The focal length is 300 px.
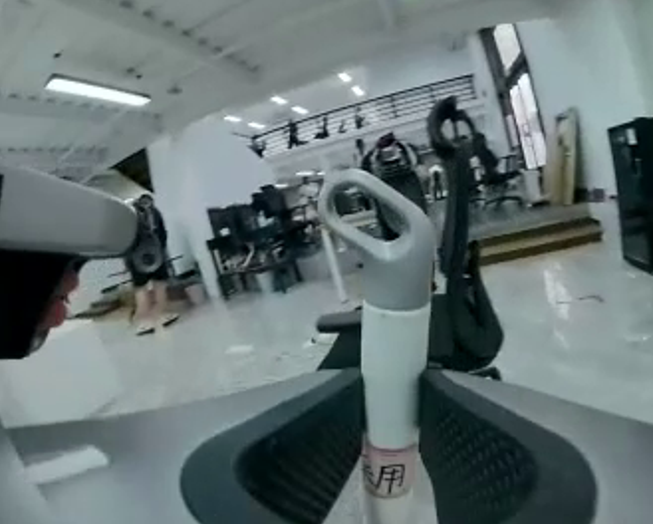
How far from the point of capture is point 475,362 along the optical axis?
822 millimetres

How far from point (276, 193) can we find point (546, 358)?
399.7cm

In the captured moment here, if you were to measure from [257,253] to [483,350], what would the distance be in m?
3.80

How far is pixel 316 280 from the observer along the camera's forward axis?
4.05 meters

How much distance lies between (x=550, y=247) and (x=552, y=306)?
1.27 metres

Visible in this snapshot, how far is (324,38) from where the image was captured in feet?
10.24

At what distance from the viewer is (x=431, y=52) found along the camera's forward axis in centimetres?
633.4

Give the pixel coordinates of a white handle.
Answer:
(388, 318)

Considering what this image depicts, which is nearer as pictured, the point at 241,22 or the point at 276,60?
the point at 241,22

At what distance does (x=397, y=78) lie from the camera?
6.86m

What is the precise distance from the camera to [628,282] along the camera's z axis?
138.7cm

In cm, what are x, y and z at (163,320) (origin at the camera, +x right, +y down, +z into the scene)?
(-213.0, 78.0, 385.1)

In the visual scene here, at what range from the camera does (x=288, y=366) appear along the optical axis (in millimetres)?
2007

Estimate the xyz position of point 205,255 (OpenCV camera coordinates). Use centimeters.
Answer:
(-188.4, -8.5, 468.2)

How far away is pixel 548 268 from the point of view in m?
2.12

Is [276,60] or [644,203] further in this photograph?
[276,60]

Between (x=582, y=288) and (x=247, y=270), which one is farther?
(x=247, y=270)

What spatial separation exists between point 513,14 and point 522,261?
9.561 ft
